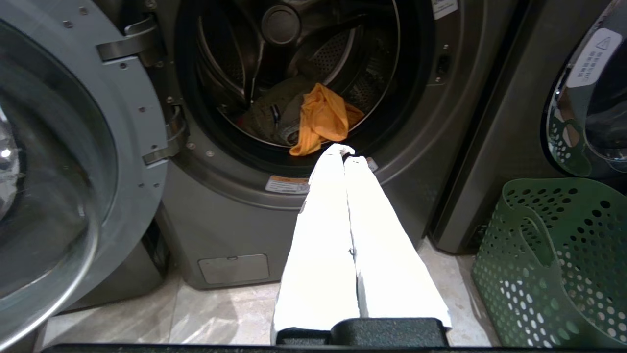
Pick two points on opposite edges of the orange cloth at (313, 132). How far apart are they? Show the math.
Actual size ≈ 16.6 cm
Endpoints: (298, 155), (340, 96)
Apparent size = sqrt((340 - 298)^2 + (155 - 96)^2) = 72 px
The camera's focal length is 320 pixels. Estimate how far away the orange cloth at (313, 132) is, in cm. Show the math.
Depth = focal length * actual size / apparent size = 320 * 16.6 / 72 = 73.8 cm
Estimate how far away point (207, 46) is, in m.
0.945
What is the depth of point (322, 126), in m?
0.724
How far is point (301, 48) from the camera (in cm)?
102.6
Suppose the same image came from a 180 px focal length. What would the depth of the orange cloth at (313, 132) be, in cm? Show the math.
Depth = focal length * actual size / apparent size = 180 * 16.6 / 72 = 41.5 cm
